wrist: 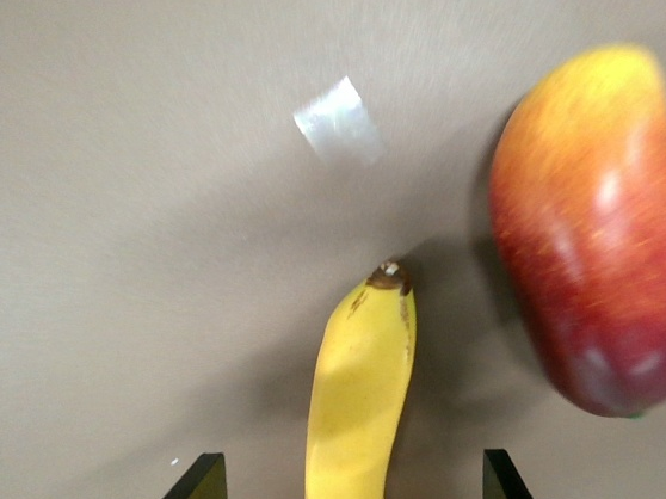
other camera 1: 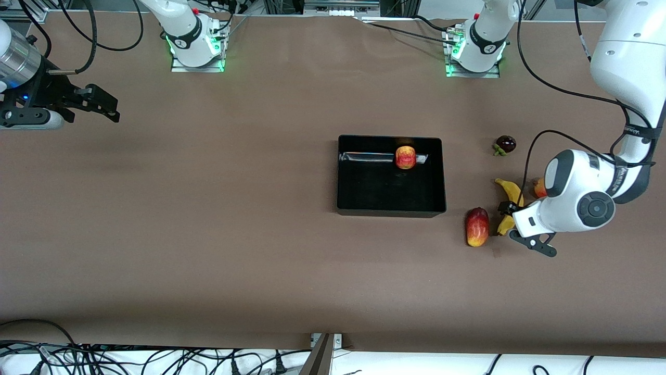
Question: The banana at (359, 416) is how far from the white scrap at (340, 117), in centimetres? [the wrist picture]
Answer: roughly 10.8cm

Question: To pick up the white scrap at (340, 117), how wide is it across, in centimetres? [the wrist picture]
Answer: roughly 2.4cm

